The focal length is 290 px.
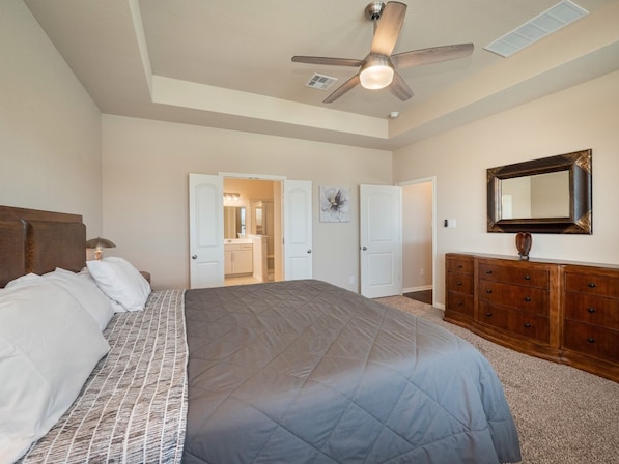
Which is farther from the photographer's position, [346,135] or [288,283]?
[346,135]

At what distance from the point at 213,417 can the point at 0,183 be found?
1.73 m

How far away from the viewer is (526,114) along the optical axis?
3.17 meters

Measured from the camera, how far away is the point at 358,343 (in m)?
1.36

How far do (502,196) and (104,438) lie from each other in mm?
4091

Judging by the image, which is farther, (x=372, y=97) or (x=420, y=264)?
(x=420, y=264)

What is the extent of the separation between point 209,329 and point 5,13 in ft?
6.86

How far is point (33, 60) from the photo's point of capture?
6.20 feet

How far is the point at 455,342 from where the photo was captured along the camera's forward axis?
1390mm

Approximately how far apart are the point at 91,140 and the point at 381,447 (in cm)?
379

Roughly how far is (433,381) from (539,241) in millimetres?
2820

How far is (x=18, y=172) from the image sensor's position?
1.73 m

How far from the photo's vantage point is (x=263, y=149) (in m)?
4.33

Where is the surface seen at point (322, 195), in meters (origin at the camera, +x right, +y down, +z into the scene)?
(0.23, -0.61, 4.73)

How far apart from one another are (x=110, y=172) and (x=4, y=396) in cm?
347

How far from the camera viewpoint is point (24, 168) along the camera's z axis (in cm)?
179

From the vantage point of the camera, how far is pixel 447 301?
3.83 m

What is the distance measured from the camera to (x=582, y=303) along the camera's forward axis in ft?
8.14

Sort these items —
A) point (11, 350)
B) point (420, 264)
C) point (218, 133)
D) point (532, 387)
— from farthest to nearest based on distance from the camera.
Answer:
point (420, 264) → point (218, 133) → point (532, 387) → point (11, 350)

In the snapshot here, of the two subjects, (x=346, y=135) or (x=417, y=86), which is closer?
(x=417, y=86)

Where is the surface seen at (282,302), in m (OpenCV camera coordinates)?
(-0.20, 0.52, 2.11)

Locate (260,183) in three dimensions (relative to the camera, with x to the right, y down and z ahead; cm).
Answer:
(-127, -126, 748)

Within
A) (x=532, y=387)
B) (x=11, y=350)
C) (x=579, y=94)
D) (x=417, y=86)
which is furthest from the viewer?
(x=417, y=86)
